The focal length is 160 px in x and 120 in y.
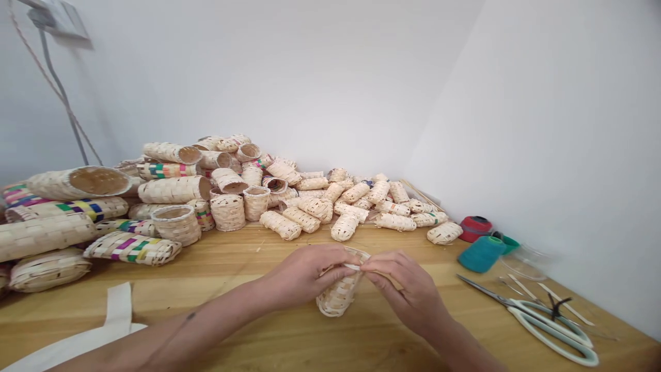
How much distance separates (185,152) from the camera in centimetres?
43.9

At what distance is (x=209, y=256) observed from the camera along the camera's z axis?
32.8 cm

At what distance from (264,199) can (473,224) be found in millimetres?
594

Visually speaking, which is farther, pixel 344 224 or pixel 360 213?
pixel 360 213

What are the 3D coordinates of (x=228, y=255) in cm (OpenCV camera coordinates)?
(-20.5, 18.7, 33.6)

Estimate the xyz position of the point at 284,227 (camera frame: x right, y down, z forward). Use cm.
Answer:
(-10.5, 12.6, 38.3)

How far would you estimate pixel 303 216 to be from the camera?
429 mm

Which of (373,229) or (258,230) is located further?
(373,229)

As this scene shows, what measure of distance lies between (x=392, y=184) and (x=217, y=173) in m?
0.589

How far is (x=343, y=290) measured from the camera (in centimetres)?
22.9

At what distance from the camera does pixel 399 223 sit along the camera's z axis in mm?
474

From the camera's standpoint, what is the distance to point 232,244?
364 mm

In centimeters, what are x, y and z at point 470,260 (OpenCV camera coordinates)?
(31.8, 21.9, 36.6)

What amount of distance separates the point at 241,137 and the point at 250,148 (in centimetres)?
5.1

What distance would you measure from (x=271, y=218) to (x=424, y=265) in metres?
0.387

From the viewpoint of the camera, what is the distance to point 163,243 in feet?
0.964

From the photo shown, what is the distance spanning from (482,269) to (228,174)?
67.1cm

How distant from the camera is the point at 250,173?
49.6 centimetres

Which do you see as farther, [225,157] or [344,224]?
[225,157]

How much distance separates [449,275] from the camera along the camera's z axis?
0.353m

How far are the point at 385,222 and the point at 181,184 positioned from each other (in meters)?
0.537
